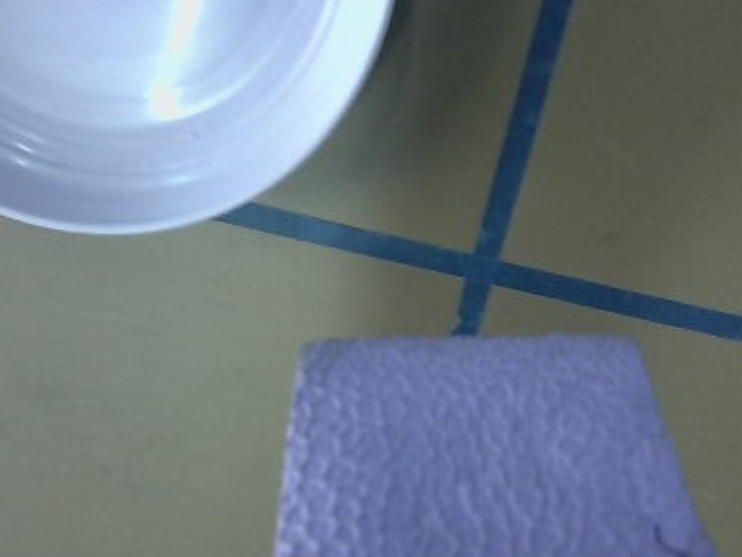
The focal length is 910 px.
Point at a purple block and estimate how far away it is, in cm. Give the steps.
Pixel: (497, 550)
Edge pixels: (279, 523), (699, 523)
Size in pixels = 699 − 279 = 420 px
Actual size ≈ 5.9 cm
Depth = focal length × actual size / size in pixels = 910 × 5.9 / 420 = 12.8 cm
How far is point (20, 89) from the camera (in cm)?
30.9
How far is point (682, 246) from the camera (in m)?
0.322
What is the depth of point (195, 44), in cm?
30.2
